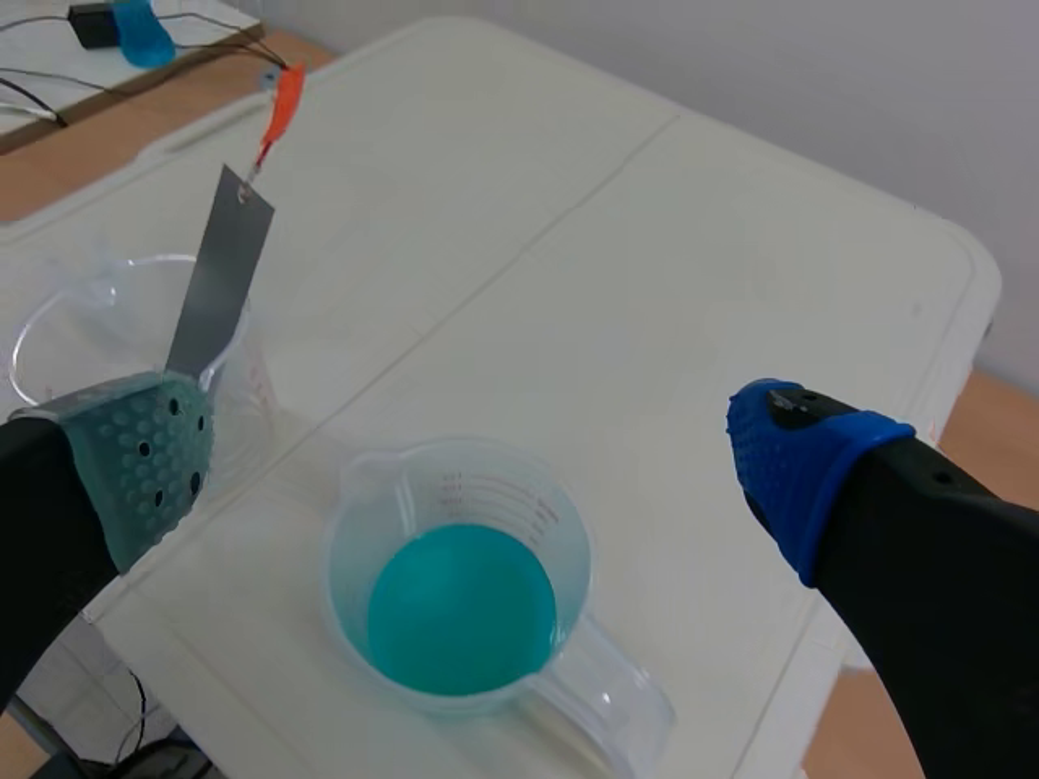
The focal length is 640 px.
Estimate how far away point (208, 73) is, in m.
0.907
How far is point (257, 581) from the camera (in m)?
0.298
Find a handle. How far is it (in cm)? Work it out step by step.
Position in the image: (604, 693)
Edges: (581, 728), (642, 670)
Apparent span = √((642 − 581)² + (728 − 670)²) = 84 px
True span ≈ 2.7 cm
Distance from the camera = focal length × true span ÷ apparent span = 640 × 2.7 ÷ 84 = 20.6 cm
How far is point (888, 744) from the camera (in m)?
0.470
